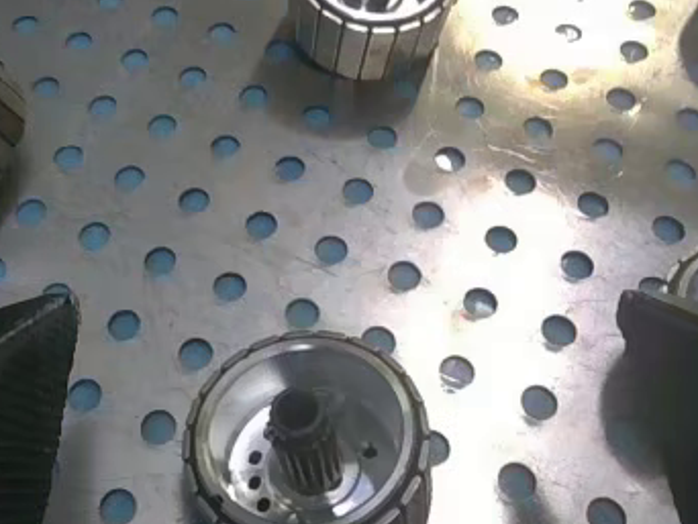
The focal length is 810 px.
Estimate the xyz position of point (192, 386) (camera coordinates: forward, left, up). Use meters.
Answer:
(0.137, 0.027, -0.021)

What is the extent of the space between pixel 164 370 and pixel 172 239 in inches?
1.05

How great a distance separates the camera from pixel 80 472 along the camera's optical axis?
12.9 cm

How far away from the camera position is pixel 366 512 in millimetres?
109

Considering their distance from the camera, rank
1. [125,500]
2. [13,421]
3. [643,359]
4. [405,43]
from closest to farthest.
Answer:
[13,421]
[643,359]
[125,500]
[405,43]

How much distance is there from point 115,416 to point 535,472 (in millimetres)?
69

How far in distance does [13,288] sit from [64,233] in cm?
1.4

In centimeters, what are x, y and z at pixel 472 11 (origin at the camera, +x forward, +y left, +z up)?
(18.6, -2.8, 5.7)

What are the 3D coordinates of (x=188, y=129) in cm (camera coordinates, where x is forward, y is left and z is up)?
(16.5, 3.3, 2.8)

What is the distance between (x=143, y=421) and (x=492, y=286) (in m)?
0.066

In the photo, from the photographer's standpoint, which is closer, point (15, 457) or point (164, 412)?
point (15, 457)

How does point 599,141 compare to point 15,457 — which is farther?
point 599,141

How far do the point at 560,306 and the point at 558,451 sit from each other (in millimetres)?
27

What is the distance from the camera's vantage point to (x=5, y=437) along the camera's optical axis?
0.075 meters

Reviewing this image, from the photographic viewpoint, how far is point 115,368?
0.453ft

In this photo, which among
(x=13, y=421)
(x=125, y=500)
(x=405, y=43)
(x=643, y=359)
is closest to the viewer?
(x=13, y=421)

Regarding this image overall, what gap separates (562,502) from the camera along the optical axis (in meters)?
0.130

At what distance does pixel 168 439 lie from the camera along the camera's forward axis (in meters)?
0.132

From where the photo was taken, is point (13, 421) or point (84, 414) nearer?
point (13, 421)

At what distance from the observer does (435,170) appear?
0.534 feet

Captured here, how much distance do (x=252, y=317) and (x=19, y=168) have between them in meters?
0.059

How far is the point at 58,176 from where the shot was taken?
0.518ft

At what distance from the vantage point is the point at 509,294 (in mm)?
150
